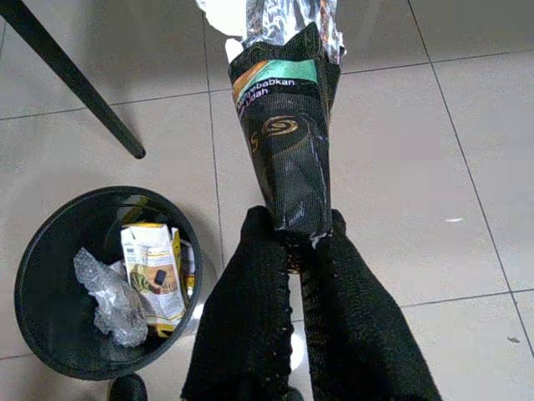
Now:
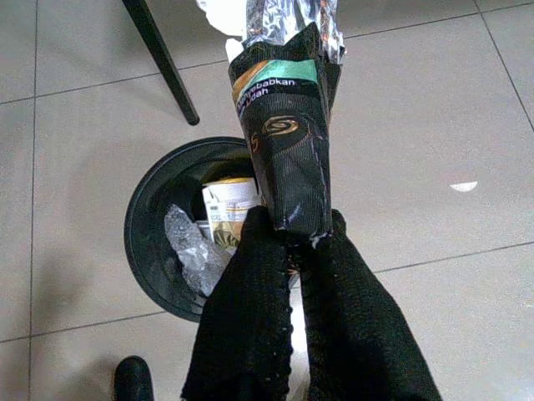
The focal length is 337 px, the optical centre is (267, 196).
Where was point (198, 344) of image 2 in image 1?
on the gripper
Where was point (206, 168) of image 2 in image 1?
[122, 213]
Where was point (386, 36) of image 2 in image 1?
hidden
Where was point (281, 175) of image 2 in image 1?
on the gripper
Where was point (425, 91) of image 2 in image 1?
[369, 139]
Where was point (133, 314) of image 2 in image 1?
hidden
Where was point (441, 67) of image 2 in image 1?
[388, 115]
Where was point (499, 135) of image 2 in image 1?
[438, 189]
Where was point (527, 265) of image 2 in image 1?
[453, 326]
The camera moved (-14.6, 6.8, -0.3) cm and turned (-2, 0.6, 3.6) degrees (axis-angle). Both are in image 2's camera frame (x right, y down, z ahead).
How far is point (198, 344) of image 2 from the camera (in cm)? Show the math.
Same point in image 1: it moves with the camera, so can't triangulate
Estimated depth ~ 6.4 cm
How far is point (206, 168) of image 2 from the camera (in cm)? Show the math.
Same point in image 1: (122, 213)
Lens distortion: small
With the camera's turn undone = (122, 213) rotated by (2, -0.6, -3.6) degrees = (119, 210)
Parallax in x = 119 - 206 = -87 px
Pixels from centre = 119 - 267 = -148 px
Depth = (focal length * move right - pixels from centre * move ahead) / parallax = (337 * (-14.6) - (-148) * (-0.3)) / (-87) = (-4920.2 - 44.4) / (-87) = -4964.6 / (-87) = 57.1 cm
